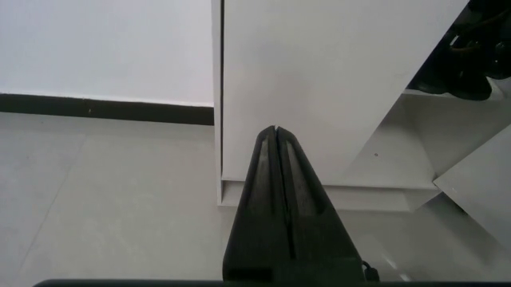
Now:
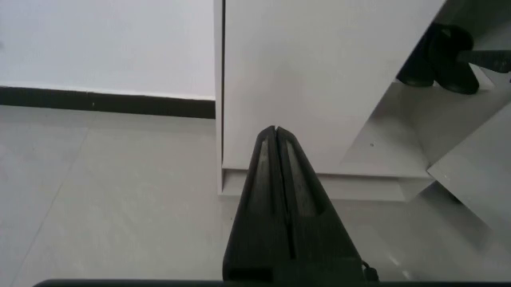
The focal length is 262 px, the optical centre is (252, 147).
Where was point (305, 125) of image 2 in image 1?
[307, 137]
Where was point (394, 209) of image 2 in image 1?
[399, 220]
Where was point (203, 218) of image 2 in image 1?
[201, 230]
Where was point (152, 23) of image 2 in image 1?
[150, 29]
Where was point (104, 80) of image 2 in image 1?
[102, 86]
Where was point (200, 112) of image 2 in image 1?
[198, 119]
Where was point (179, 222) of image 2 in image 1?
[176, 234]
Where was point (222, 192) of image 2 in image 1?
[221, 203]
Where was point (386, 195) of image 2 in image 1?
[391, 206]
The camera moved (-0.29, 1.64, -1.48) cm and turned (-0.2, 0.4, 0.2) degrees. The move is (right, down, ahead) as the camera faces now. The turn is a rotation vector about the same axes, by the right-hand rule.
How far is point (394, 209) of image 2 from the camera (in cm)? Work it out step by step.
Match in image 1: (399, 220)
Lens distortion: small
Without the rotation = (399, 220) rotated by (0.2, -0.4, -0.2) degrees = (397, 218)
Parallax in y = 218 - 209 = 9 px, too small to triangulate
Depth ≈ 56.0 cm
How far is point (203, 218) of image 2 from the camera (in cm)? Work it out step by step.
Match in image 1: (201, 230)
Lens distortion: small
Without the rotation = (201, 230) rotated by (0.2, -0.4, -0.2) degrees = (199, 229)
Parallax in y = 229 - 218 = 11 px
Pixels from centre = 229 - 147 = 82 px
Depth = (focal length * move down - pixels from centre * move ahead) / parallax = (262 * 1.64 - 82 * (-1.48)) / 11 = (429.68 - (-121.36)) / 11 = 551.04 / 11 = 50.1 cm
